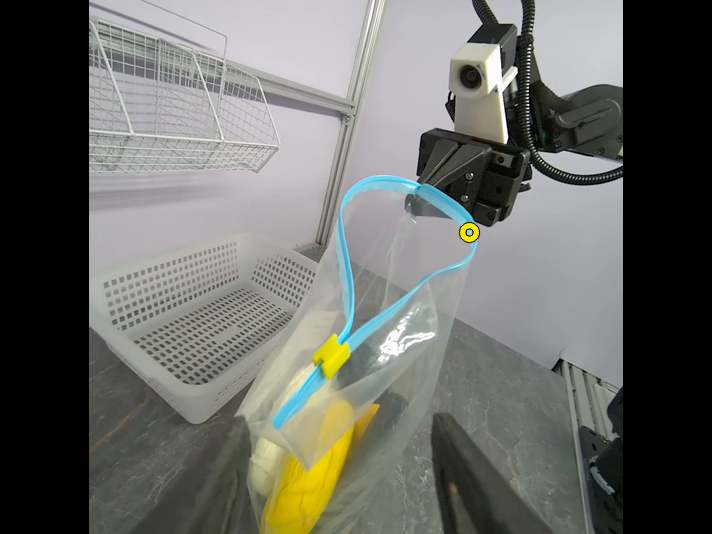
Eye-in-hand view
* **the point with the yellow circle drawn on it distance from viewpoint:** 8.9 inches
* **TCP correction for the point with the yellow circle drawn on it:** 4.1 inches to the right, then 0.2 inches up
